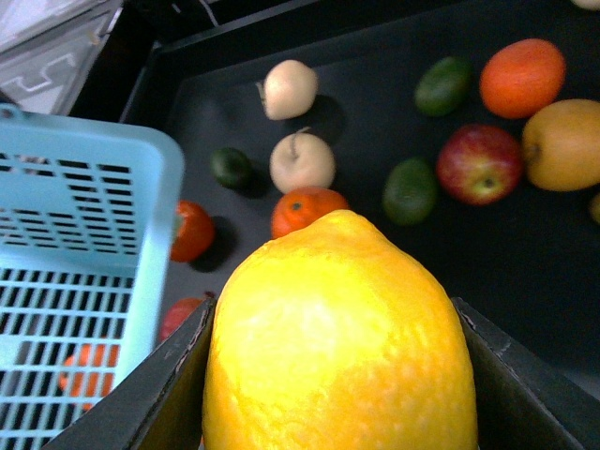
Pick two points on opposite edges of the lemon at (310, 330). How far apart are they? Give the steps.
Actual span ≈ 5.4 cm
Edges: (213, 330), (462, 330)
Apparent span = 462 − 213 = 249 px
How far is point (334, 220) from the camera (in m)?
0.09
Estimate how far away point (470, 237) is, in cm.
39.0
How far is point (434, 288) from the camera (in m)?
0.08
